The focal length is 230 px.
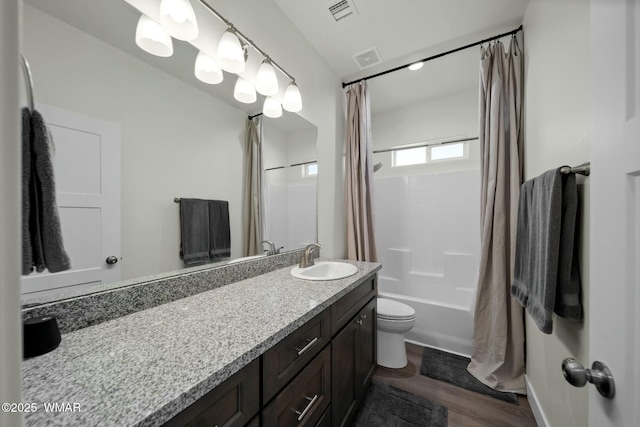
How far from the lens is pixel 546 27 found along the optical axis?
48.4 inches

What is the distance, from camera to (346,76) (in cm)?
227

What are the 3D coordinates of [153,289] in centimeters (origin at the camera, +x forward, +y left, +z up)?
(92, 65, -30)

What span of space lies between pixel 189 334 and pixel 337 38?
82.5 inches

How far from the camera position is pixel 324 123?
2.09 m

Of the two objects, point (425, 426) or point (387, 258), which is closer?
point (425, 426)

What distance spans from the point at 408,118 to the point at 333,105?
112 centimetres

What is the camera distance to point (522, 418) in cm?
138

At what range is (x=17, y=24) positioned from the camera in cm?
26

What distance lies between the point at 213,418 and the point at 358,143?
208cm

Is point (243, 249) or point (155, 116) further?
point (243, 249)

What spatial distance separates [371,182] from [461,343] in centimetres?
159

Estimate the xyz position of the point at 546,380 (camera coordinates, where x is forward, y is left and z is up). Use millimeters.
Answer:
(1250, -1212, -893)

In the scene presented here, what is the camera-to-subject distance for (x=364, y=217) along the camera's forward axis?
2.15 metres

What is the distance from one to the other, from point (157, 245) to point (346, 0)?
5.84 ft

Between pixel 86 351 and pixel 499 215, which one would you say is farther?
pixel 499 215

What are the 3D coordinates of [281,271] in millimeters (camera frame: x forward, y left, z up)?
(1531, 252, -380)

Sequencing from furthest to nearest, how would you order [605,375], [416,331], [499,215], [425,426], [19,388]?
[416,331]
[499,215]
[425,426]
[605,375]
[19,388]

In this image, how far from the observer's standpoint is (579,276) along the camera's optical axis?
0.90 metres

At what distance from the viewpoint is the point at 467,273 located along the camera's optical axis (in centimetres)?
251

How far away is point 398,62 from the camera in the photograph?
2049 millimetres

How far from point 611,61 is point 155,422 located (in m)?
1.13

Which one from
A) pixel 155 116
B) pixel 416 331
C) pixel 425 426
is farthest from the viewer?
pixel 416 331
